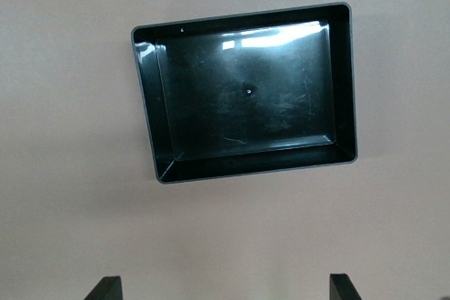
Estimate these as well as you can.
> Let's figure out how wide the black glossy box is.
My estimate is 32.9 centimetres.
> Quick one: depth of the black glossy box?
It's roughly 62.4 centimetres from the lens.
